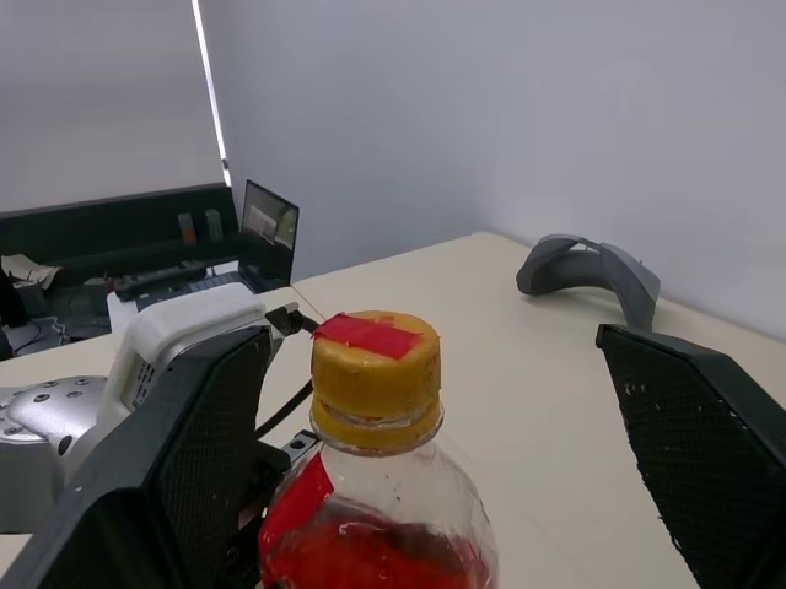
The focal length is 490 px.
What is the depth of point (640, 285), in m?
0.53
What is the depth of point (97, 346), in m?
0.60
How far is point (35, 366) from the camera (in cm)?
56.3
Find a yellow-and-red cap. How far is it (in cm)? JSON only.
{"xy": [375, 369], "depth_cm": 9.0}
